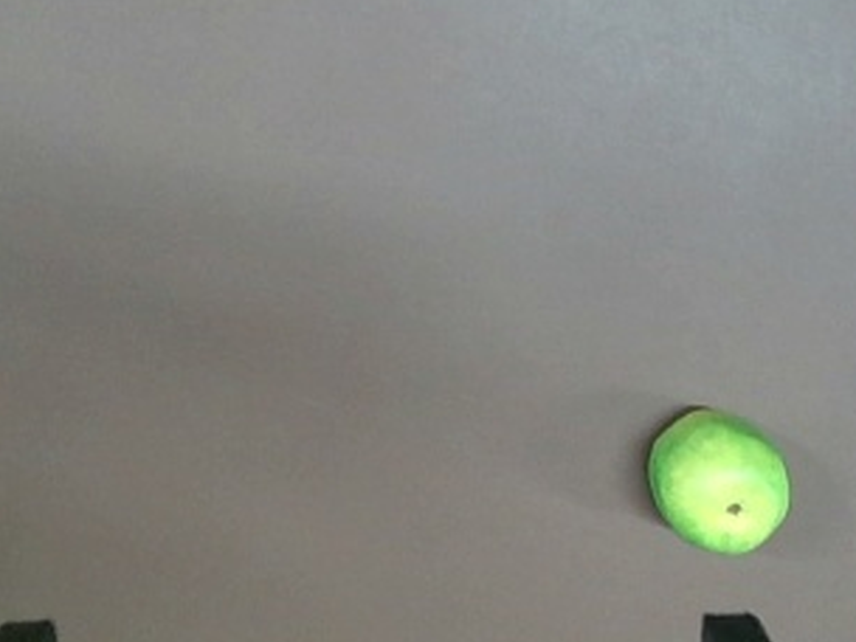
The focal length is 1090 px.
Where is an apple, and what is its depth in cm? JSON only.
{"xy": [722, 480], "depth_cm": 60.8}
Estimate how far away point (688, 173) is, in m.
0.652
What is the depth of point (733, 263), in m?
0.657
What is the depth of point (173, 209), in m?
0.669
